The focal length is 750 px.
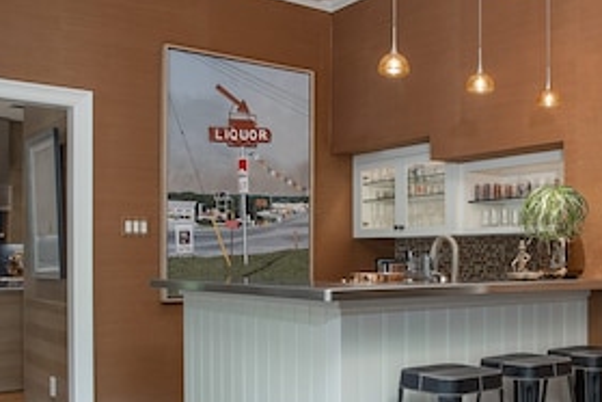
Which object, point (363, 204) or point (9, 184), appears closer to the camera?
point (363, 204)

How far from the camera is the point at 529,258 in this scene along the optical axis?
173 inches

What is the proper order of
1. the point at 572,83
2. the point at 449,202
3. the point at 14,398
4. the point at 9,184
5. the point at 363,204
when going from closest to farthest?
the point at 572,83 → the point at 449,202 → the point at 363,204 → the point at 14,398 → the point at 9,184

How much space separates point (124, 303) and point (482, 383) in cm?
303

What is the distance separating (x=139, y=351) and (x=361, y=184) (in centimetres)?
208

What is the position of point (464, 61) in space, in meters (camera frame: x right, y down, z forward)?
(1.03, -0.86, 4.72)

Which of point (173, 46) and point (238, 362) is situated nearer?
point (238, 362)

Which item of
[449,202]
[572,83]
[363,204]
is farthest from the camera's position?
[363,204]

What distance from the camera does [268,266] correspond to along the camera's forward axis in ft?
18.5

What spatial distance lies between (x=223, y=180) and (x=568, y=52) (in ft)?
8.45

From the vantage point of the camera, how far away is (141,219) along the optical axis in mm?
5236

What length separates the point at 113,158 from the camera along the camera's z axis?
518 centimetres

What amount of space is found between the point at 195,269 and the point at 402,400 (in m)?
2.67

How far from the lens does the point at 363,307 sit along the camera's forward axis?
2.92m

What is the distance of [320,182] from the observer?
19.4 feet

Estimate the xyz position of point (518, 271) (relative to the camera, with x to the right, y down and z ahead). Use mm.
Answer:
(1189, 377, 3980)

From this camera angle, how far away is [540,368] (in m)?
2.82

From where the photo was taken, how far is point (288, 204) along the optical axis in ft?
18.9

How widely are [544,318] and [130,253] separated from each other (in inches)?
111

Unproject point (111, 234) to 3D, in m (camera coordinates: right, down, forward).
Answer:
(-1.17, 0.24, 5.11)

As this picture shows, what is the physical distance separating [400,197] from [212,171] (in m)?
1.33

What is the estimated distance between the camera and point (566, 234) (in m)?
3.67
